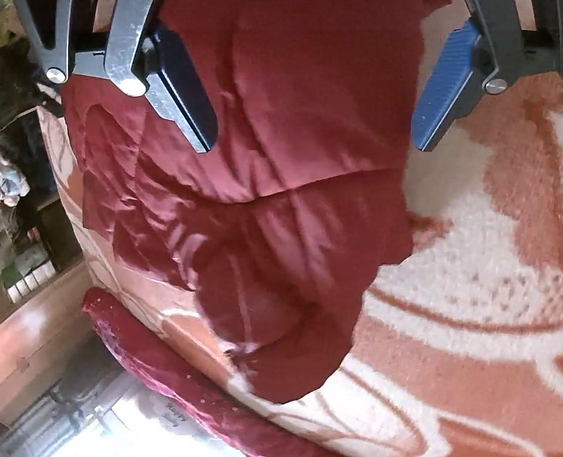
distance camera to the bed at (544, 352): 177 mm
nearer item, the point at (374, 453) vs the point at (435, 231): The point at (435, 231)
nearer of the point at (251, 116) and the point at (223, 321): The point at (251, 116)
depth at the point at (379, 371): 321 mm
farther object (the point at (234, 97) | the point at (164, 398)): The point at (164, 398)
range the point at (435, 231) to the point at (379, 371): 208 mm
